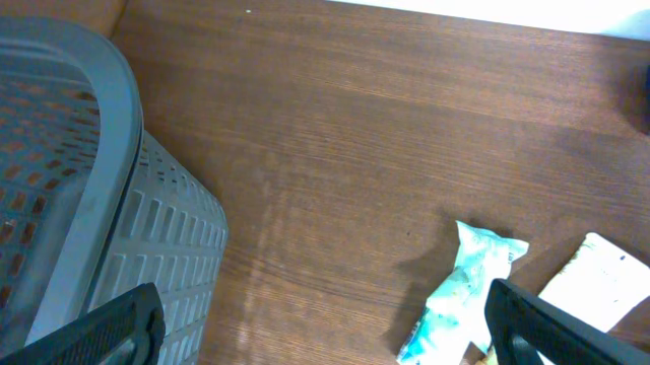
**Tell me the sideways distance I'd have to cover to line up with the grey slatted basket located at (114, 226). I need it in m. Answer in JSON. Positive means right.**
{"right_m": -0.099}

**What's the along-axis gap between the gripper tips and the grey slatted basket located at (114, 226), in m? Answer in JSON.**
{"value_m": 0.058}

